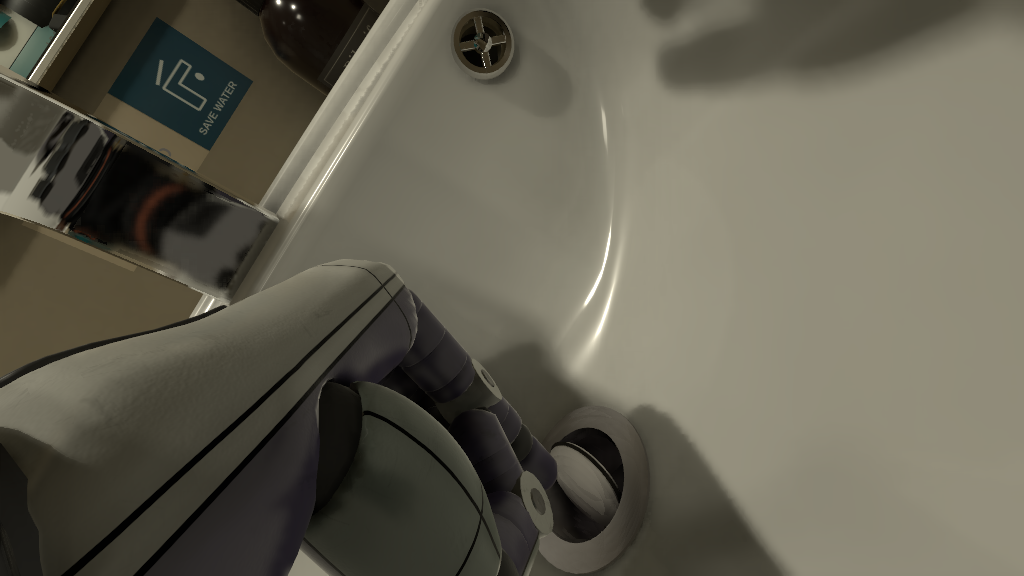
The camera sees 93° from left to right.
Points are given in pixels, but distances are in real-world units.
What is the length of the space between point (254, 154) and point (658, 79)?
0.918 feet

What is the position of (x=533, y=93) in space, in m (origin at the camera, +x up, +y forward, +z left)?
(0.085, 0.214, -0.009)

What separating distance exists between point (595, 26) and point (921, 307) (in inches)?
6.27

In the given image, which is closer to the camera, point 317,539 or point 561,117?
point 317,539

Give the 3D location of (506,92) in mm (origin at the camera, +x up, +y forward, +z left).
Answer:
(85, 211, 2)

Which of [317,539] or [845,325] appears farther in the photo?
[845,325]

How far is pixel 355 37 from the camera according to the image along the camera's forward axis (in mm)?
297

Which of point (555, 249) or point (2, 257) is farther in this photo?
point (2, 257)

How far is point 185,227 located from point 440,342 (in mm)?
152

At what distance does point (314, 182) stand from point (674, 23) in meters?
0.155

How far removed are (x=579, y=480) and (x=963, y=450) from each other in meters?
0.115

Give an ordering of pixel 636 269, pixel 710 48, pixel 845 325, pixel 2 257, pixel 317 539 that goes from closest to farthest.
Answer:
1. pixel 317 539
2. pixel 845 325
3. pixel 710 48
4. pixel 636 269
5. pixel 2 257

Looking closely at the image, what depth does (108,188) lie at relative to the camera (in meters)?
0.200

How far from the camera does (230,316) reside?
0.265 feet

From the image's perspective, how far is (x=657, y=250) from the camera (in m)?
0.205

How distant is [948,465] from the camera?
0.107m

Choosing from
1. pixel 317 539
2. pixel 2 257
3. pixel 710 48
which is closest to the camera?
pixel 317 539

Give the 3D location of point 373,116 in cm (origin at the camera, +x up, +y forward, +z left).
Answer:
(6.8, 19.4, 5.5)

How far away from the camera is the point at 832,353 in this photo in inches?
5.41

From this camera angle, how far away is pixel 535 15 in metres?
0.207

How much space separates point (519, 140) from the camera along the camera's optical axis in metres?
0.216

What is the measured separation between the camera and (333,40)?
29.3 cm
